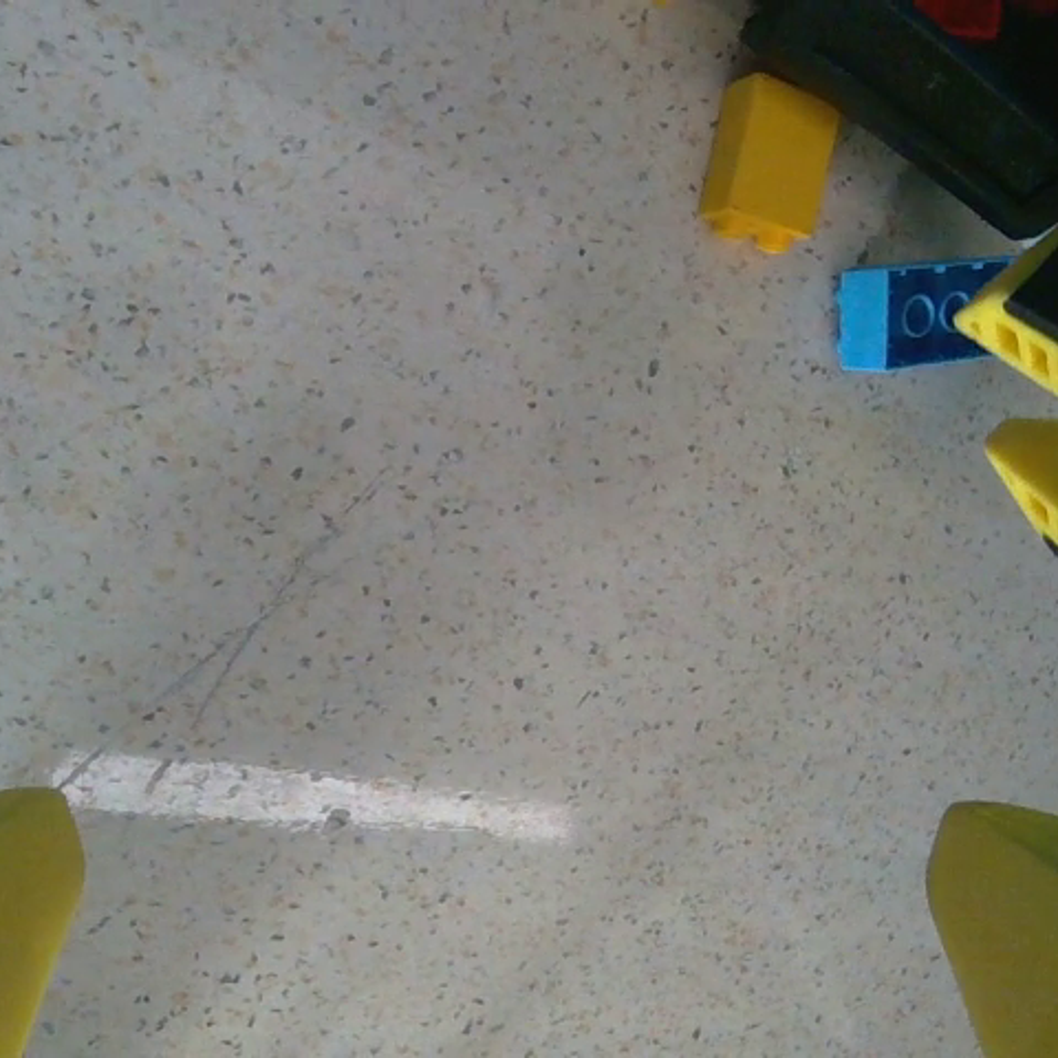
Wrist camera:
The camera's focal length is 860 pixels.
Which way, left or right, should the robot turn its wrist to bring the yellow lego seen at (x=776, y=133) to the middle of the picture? right
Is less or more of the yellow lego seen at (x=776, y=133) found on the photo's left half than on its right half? less
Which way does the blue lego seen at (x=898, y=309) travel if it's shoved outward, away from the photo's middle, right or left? right
